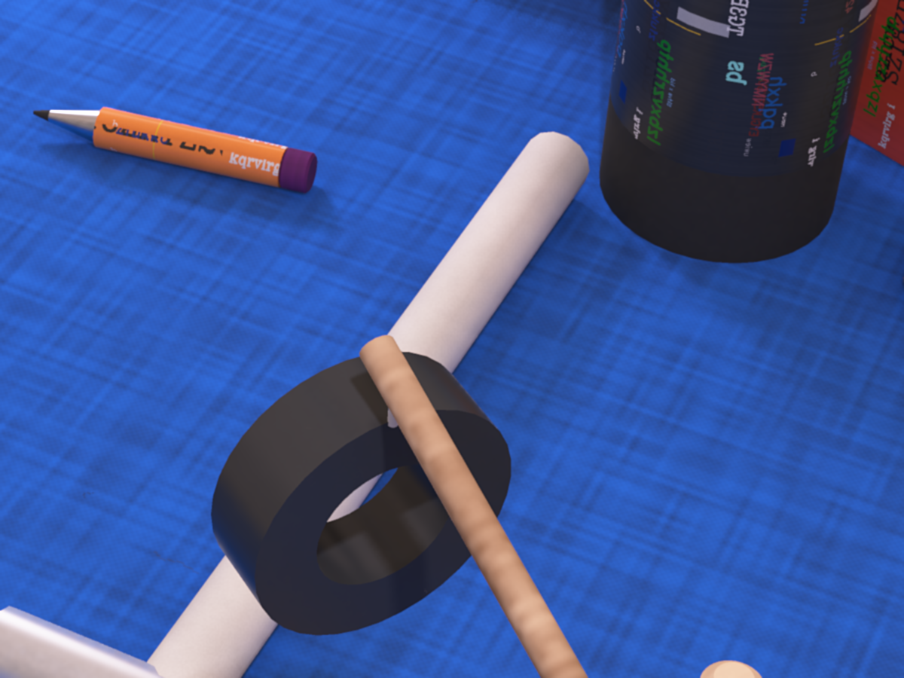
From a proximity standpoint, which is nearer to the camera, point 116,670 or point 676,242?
point 116,670

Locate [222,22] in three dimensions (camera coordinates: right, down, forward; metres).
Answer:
(-0.090, -0.125, 1.000)

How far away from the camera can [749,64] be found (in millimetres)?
852

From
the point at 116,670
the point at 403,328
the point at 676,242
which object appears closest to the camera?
the point at 116,670

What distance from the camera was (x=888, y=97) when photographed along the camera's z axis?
0.95m

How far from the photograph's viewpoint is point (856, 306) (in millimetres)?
899

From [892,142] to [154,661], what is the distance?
1.240 ft

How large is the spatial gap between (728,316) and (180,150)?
0.681 feet

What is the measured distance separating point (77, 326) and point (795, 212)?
0.26m

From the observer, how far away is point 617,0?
102.9 cm

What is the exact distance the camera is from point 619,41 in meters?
0.89

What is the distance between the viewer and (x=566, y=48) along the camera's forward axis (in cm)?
100.2

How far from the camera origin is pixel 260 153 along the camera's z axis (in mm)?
919

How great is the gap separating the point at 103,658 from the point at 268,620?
5.3 centimetres

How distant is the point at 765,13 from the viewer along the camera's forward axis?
838 millimetres

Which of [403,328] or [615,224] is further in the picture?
[615,224]

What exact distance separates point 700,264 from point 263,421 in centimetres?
43.1

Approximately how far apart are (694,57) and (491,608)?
20.5 cm

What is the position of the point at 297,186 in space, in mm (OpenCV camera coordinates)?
(-56, -55, 919)

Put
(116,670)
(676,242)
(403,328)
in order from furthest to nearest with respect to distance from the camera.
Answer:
(676,242) → (403,328) → (116,670)

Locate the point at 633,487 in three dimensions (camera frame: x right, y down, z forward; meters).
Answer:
(0.059, 0.048, 0.826)

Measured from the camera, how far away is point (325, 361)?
2.825 feet
